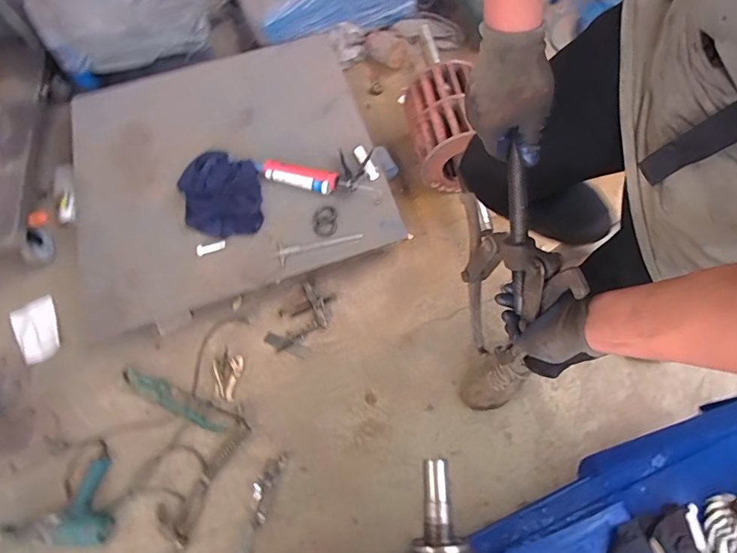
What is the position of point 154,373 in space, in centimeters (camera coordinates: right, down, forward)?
(-60.6, 27.8, 129.5)

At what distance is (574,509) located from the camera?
0.869 meters

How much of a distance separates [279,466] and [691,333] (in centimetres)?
107.3

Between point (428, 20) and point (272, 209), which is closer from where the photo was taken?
point (272, 209)

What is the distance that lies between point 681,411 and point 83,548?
5.220ft

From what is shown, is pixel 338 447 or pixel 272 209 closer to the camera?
pixel 338 447

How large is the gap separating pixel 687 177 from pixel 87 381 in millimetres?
1496

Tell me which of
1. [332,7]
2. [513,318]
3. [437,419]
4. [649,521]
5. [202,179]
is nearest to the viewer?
[513,318]

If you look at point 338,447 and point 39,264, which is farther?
point 39,264

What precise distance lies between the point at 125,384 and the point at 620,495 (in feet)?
4.339

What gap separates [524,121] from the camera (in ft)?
1.488

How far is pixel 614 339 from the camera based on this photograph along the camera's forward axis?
0.439 metres

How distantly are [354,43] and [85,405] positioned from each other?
1.542 m

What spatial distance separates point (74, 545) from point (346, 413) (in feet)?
2.318

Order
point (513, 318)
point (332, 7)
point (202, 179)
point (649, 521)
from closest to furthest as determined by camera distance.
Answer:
point (513, 318) → point (649, 521) → point (202, 179) → point (332, 7)

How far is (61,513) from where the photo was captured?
1.167 m

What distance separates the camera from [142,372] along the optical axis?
1.306m

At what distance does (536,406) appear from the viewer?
1.165 m

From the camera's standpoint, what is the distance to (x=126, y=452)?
4.193 feet

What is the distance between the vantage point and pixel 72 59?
1571 millimetres

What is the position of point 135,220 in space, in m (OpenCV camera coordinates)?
(-0.756, -0.184, 1.490)

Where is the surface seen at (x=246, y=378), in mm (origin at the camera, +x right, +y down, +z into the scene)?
(-345, 295, 1279)

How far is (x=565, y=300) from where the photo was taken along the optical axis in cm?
51.1
